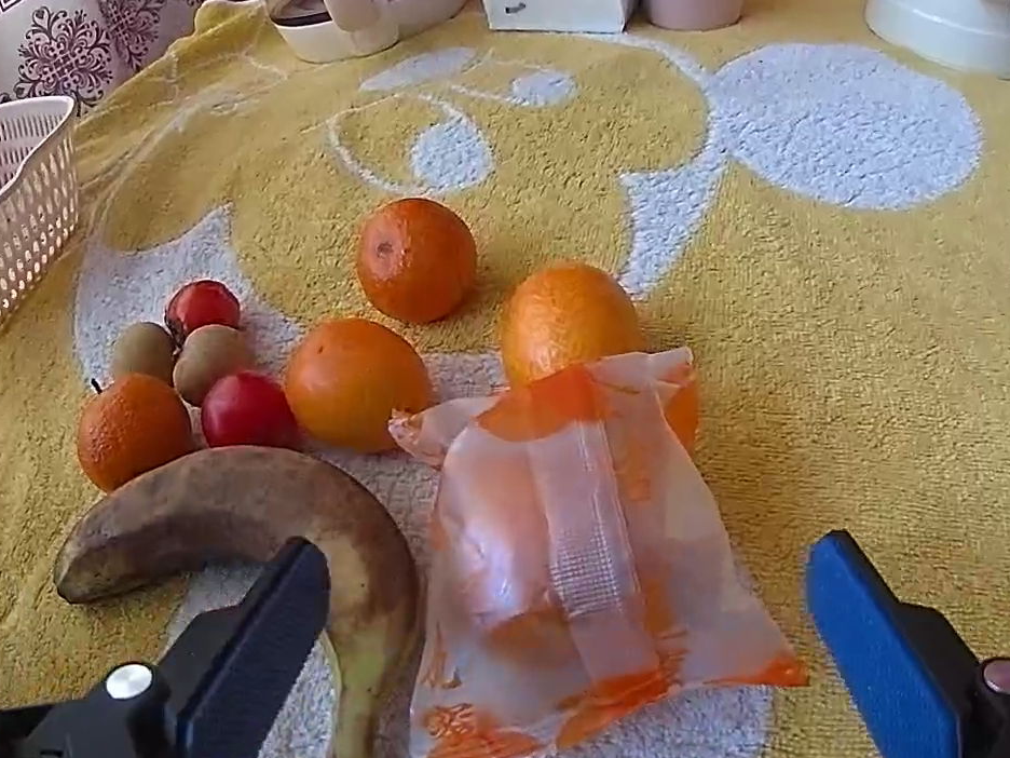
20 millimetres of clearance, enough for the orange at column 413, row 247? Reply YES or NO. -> NO
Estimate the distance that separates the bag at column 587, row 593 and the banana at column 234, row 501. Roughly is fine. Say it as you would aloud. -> ninety-four millimetres
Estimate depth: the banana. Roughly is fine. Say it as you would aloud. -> one hundred forty-seven millimetres
